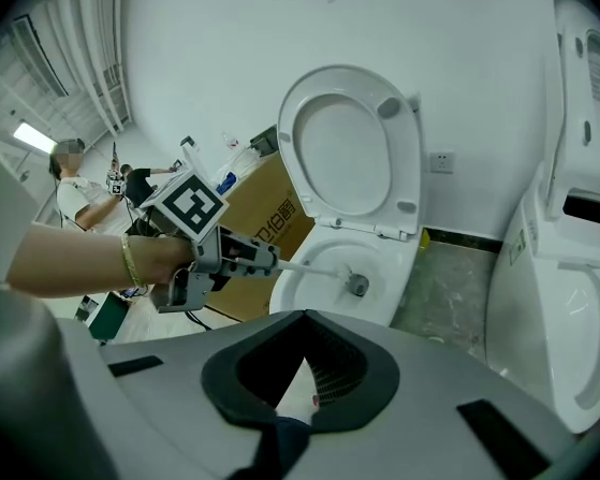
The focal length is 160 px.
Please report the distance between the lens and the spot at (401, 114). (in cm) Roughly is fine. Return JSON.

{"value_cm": 19}

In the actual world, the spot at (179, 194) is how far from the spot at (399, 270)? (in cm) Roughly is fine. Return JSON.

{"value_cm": 45}

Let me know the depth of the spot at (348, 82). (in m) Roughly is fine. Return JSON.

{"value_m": 0.20}

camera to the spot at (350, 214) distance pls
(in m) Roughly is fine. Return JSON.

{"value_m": 0.43}

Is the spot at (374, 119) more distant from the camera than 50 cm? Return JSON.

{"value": false}

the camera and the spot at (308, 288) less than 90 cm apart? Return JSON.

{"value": true}

